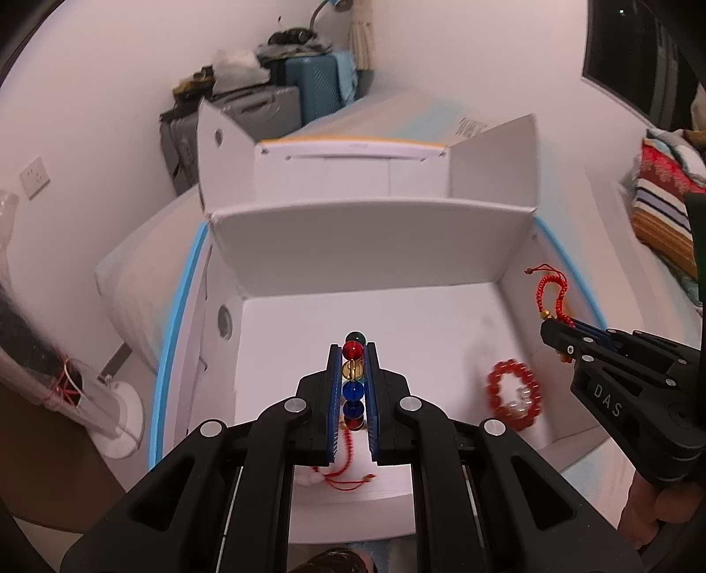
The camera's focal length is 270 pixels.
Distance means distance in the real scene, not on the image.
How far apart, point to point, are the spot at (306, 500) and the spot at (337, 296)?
8.5 inches

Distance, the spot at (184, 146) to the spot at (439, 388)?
31.6 inches

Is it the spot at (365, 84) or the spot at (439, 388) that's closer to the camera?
the spot at (439, 388)

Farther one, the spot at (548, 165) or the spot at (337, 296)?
the spot at (548, 165)

